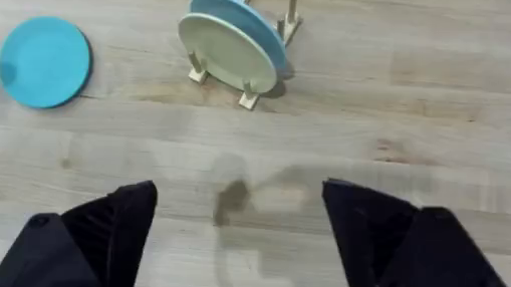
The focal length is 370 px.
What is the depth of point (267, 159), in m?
0.432
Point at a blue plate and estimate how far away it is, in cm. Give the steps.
Position in the image: (44, 58)
Endpoints: (44, 17), (44, 107)
Apparent size = 107 − 17 = 90 px
Physical size ≈ 11.4 cm
Depth = focal length × physical size ÷ apparent size = 370 × 11.4 ÷ 90 = 46.9 cm
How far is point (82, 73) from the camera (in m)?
0.444
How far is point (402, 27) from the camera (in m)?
0.438
